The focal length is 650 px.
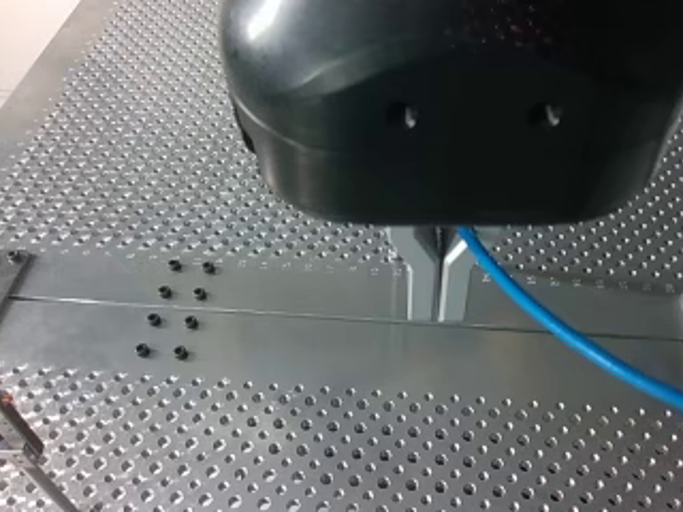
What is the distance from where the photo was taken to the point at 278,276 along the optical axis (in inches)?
22.74

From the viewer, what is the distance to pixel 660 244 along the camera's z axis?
0.587 m

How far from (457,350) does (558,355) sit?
0.081 m

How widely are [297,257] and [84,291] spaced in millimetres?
183

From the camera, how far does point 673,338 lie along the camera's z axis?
51.8 centimetres

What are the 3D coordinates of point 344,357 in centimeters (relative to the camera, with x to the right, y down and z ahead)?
(0.3, 8.1, 51.8)

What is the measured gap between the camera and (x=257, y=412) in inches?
19.22

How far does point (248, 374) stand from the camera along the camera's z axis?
1.676 feet

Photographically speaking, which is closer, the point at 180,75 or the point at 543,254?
the point at 543,254

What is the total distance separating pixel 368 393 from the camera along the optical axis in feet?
1.625

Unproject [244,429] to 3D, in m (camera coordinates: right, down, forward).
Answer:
(-0.071, 0.128, 0.480)

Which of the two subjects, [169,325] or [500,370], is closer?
[500,370]

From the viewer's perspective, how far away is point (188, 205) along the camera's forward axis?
64.1 centimetres

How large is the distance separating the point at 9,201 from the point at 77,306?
16.3cm

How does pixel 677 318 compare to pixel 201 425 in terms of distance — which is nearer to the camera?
pixel 201 425

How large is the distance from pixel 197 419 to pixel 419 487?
0.566ft

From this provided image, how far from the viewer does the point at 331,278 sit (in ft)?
1.883

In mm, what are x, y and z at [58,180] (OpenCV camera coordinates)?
(-280, -75, 672)

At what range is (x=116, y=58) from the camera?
0.818 metres

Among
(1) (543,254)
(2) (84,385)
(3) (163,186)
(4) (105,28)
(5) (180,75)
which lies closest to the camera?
(2) (84,385)

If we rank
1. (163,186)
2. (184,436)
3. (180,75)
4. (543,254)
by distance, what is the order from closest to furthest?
(184,436), (543,254), (163,186), (180,75)

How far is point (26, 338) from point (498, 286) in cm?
39.4

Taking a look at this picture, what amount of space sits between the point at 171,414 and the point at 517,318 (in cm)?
28.6
